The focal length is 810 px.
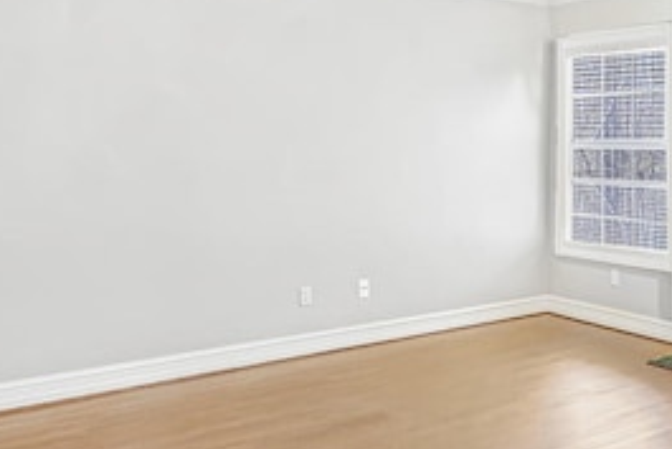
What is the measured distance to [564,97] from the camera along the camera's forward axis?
622 cm

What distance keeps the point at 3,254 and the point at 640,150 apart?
4064 millimetres

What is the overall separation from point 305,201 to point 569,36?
2.48 metres

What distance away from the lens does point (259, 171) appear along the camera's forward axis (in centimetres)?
524

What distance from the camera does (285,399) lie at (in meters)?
4.60

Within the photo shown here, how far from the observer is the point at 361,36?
5478 millimetres

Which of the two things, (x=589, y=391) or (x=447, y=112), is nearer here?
(x=589, y=391)

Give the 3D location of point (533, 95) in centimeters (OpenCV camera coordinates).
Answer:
(158, -104, 625)

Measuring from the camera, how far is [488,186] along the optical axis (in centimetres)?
609

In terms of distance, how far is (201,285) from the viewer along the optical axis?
5.13 metres

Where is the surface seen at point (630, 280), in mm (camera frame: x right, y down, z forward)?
(2150, 416, 5644)

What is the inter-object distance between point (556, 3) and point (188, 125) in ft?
9.90

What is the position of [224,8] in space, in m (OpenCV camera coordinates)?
(-0.64, -1.30, 5.03)

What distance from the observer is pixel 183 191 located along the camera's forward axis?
16.5 feet

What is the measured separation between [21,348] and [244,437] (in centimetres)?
138

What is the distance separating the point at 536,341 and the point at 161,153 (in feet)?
8.99

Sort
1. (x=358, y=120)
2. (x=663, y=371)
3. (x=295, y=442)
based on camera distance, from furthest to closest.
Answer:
(x=358, y=120) > (x=663, y=371) > (x=295, y=442)

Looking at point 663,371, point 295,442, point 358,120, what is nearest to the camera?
point 295,442

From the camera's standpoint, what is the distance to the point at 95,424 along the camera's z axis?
14.3ft

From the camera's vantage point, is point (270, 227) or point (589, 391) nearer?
point (589, 391)

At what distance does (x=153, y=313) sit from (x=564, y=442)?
251 cm

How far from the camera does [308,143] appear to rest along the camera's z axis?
538 cm

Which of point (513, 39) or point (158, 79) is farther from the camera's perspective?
point (513, 39)
